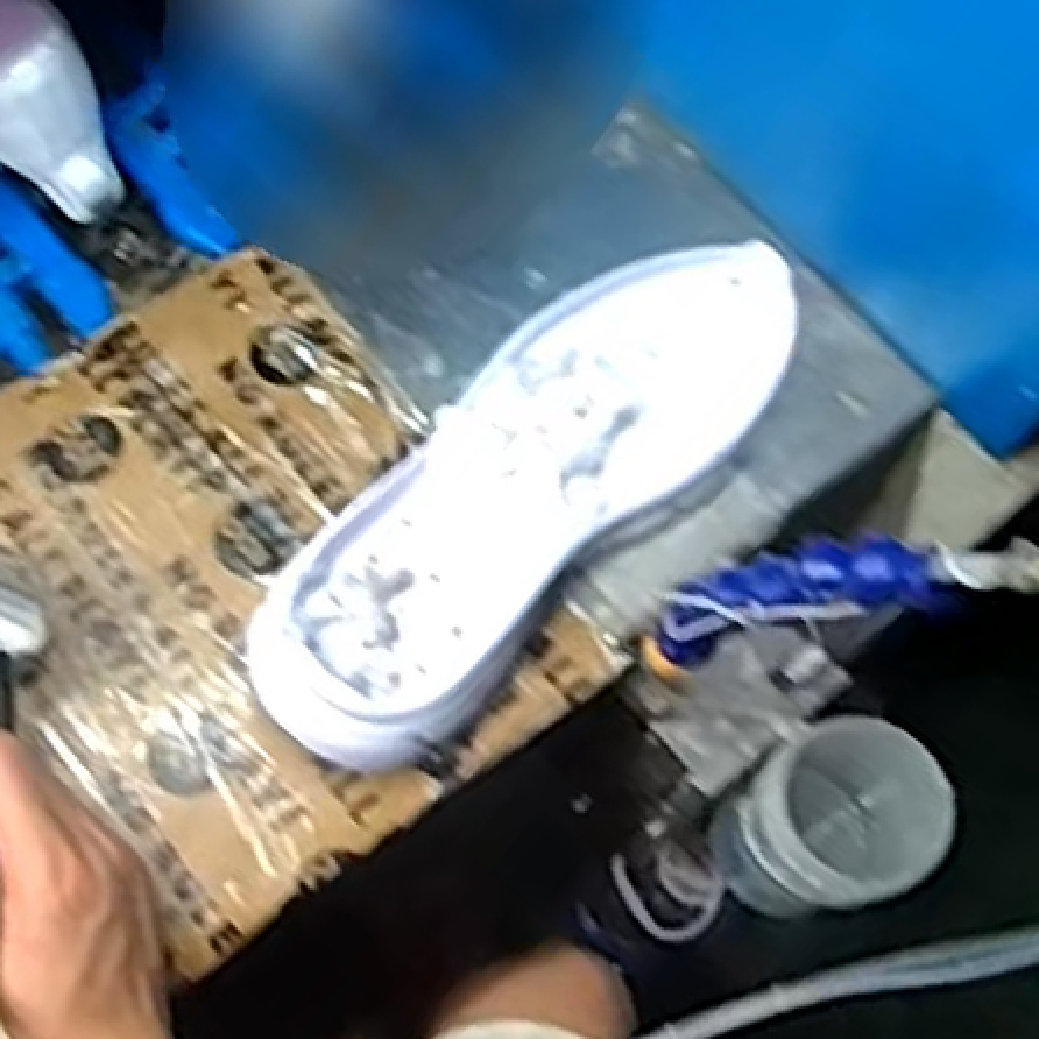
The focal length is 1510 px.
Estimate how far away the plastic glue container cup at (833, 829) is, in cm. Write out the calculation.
Edge pixels: (711, 826), (958, 826)
Physical size ≈ 10.8 cm
Size in pixels = 958 - 711 = 247 px
Distance = focal length × physical size / size in pixels = 1510 × 10.8 / 247 = 66.0 cm
